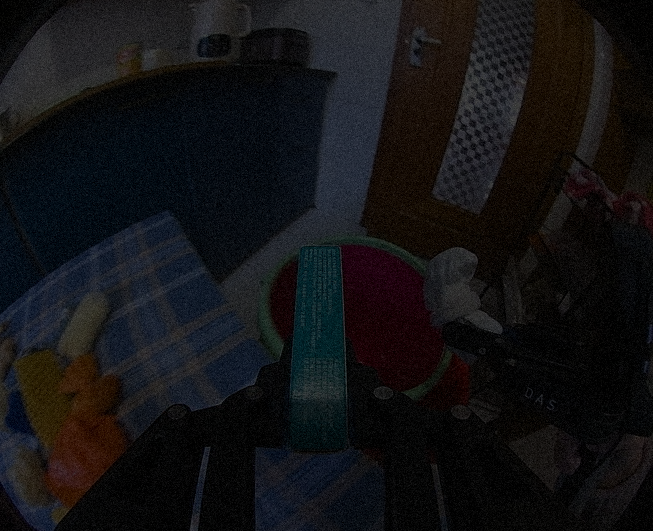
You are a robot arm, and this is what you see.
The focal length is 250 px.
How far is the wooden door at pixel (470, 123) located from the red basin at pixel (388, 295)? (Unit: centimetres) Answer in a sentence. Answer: The red basin at pixel (388, 295) lies at a distance from the wooden door at pixel (470, 123) of about 84.7 centimetres.
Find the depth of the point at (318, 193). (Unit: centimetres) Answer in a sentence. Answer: The estimated depth of the point at (318, 193) from the camera is 135.3 centimetres.
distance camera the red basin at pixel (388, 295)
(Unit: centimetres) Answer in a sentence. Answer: The estimated depth of the red basin at pixel (388, 295) from the camera is 40.2 centimetres.
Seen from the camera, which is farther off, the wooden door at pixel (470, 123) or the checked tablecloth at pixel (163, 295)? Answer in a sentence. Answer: As for the wooden door at pixel (470, 123) and the checked tablecloth at pixel (163, 295), the farther away is the wooden door.
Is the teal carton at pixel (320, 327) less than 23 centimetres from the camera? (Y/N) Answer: Y
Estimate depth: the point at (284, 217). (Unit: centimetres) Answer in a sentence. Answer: The estimated depth of the point at (284, 217) from the camera is 117.6 centimetres.
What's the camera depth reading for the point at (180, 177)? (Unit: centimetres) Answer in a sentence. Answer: From the lens, the point at (180, 177) is about 56.6 centimetres away.
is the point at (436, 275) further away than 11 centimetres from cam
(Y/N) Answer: Y
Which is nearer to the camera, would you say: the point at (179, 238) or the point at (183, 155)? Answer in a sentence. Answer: The nearer to the camera, of the point at (179, 238) and the point at (183, 155), is the point at (179, 238).
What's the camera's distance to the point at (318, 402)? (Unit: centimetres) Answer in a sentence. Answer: The point at (318, 402) is at a depth of 7.8 centimetres.
